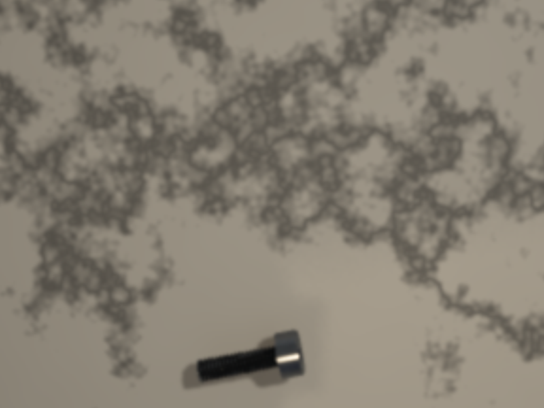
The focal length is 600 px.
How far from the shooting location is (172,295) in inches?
6.01

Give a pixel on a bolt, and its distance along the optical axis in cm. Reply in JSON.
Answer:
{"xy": [257, 359], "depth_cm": 14.5}

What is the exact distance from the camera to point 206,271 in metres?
0.15

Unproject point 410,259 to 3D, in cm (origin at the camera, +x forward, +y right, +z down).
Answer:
(14.9, 3.5, 1.4)

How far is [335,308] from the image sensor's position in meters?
0.15

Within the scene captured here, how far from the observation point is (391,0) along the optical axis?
14.4 centimetres

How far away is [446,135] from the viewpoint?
0.479ft

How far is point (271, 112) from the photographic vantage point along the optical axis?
5.80 inches

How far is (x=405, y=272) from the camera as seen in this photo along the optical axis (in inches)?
5.88

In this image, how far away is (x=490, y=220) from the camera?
0.15m
